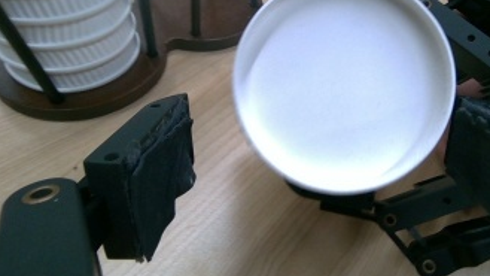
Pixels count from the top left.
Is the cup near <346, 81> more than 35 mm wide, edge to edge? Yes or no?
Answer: yes
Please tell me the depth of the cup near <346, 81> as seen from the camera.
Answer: 92 mm
